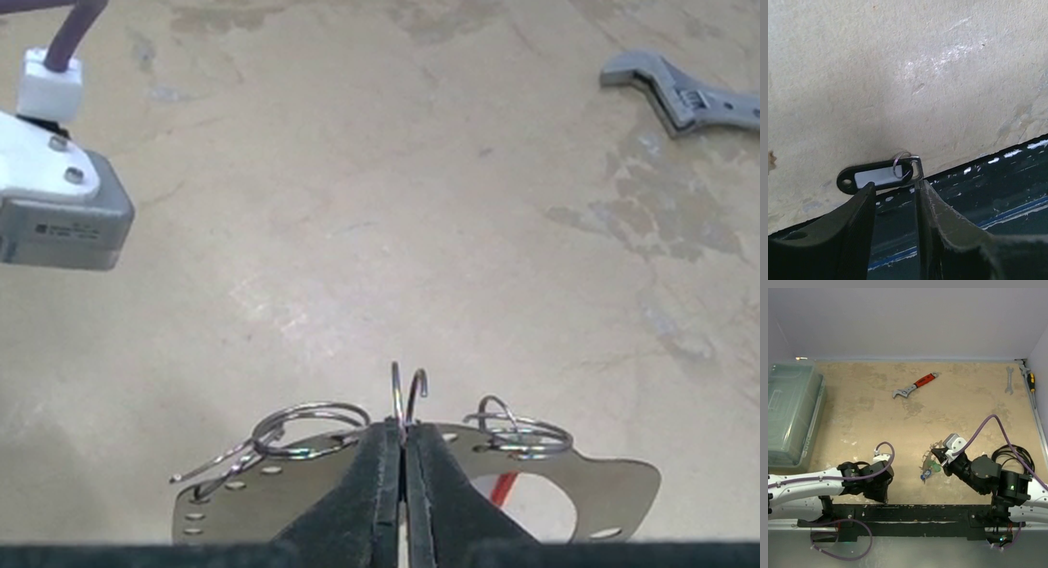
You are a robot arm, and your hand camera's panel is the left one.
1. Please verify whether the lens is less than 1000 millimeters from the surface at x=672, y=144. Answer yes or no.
Yes
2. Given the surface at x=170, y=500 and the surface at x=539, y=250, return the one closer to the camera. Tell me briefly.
The surface at x=170, y=500 is nearer.
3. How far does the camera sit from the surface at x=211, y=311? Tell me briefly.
Approximately 418 millimeters.
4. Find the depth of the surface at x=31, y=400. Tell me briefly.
384 millimeters, roughly.
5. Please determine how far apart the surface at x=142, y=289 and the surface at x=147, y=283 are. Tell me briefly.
About 4 millimeters apart.
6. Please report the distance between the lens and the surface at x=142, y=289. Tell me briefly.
The depth is 421 millimeters.
